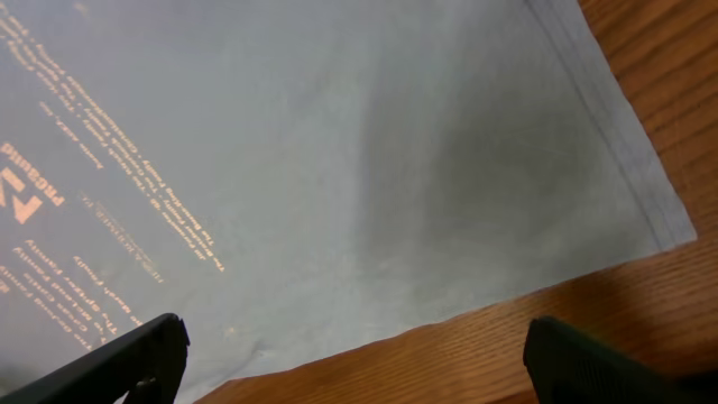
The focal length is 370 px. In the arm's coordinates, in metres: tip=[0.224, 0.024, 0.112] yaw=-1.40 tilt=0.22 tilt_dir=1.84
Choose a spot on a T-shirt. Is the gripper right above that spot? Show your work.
T-shirt: pixel (336, 168)
Spot straight below the gripper: (404, 169)
Error right in the picture ≈ -0.040 m
Error up in the picture ≈ -0.003 m
Picture right, in the arm's axes = (cos(yaw), sin(yaw)) = (cos(-1.40), sin(-1.40)) = (0.170, -0.985)
Picture up, in the arm's axes = (-sin(yaw), cos(yaw)) = (0.985, 0.170)
Move = error right * picture right + error up * picture up = -0.040 * (0.170, -0.985) + (-0.003) * (0.985, 0.170) = (-0.010, 0.039) m
New position = tip + move = (0.224, 0.024) + (-0.010, 0.039) = (0.214, 0.063) m
Length of the move = sqrt((-0.010)^2 + 0.039^2) = 0.040 m
Lined up (within 0.02 m)? 0.040 >= 0.02, so no
